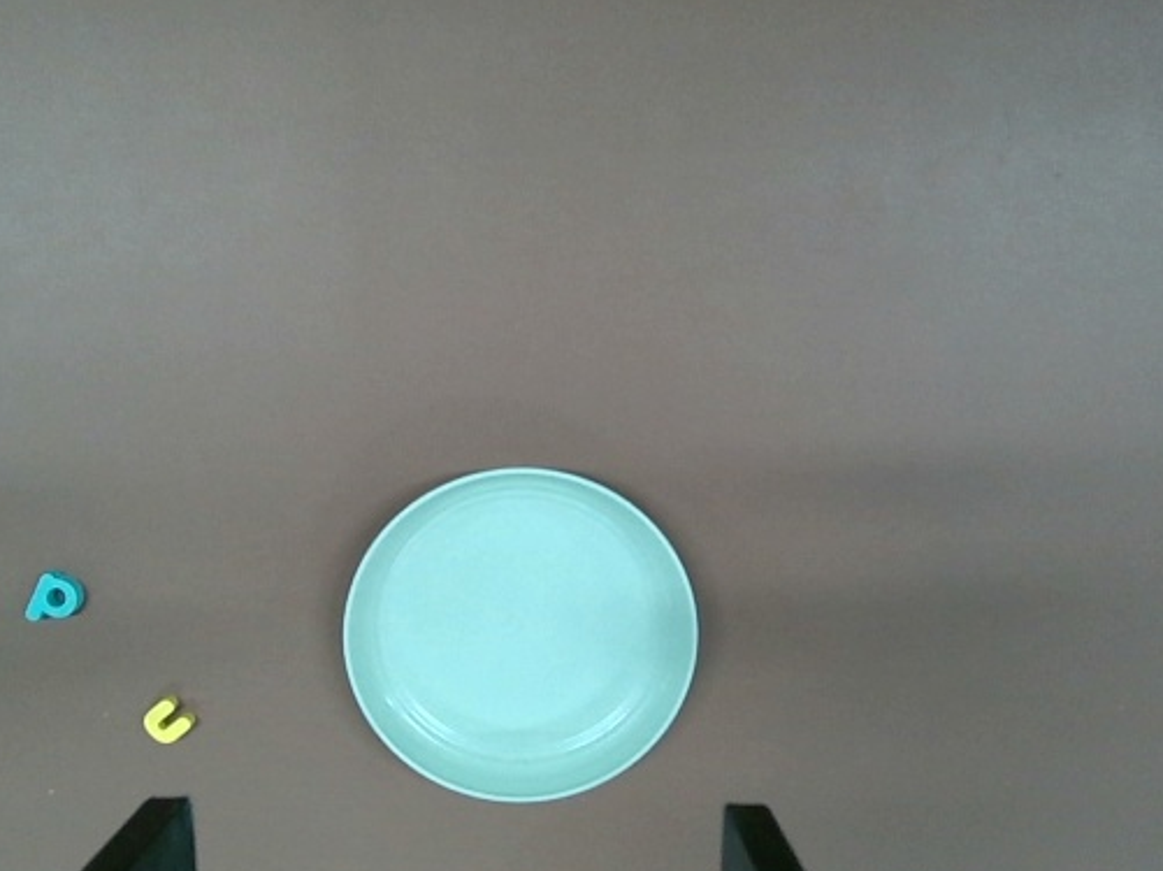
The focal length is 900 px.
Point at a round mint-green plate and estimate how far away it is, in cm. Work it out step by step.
Location: (523, 607)
Endpoints: (344, 635), (697, 635)
Apparent size = 697 - 344 = 353 px
Physical size ≈ 19.8 cm
Distance from the camera = focal length × physical size / apparent size = 900 × 19.8 / 353 = 50.5 cm
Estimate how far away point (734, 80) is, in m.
0.46
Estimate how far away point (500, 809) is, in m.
0.55
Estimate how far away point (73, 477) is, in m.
0.51
